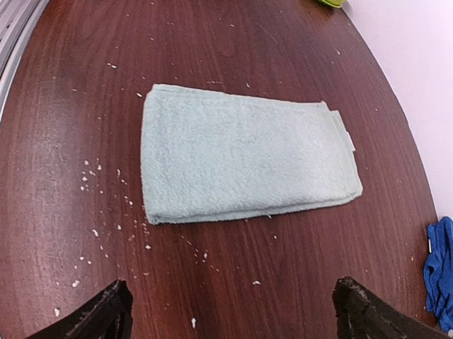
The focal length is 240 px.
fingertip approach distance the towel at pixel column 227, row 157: 5.7 in
